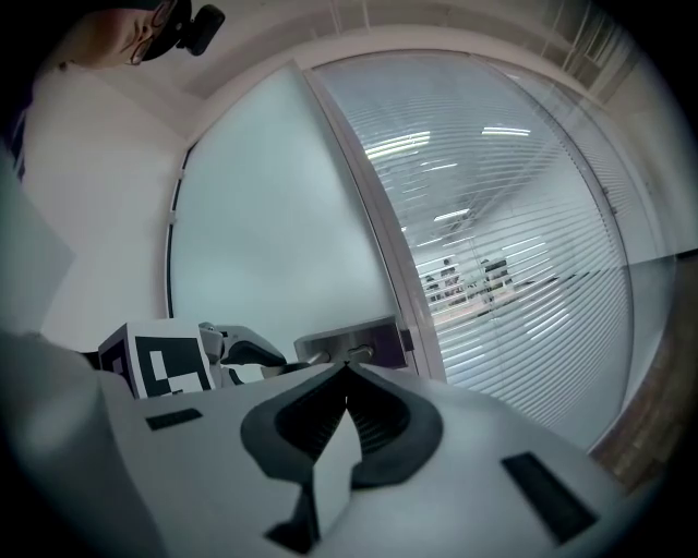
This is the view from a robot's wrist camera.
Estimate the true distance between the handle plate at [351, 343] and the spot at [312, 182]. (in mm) approx 427 mm
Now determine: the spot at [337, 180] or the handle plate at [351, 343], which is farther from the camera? It would be the spot at [337, 180].
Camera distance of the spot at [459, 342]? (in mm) Approximately 304 mm.
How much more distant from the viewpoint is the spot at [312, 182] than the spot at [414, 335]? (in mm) Looks like 111 mm.
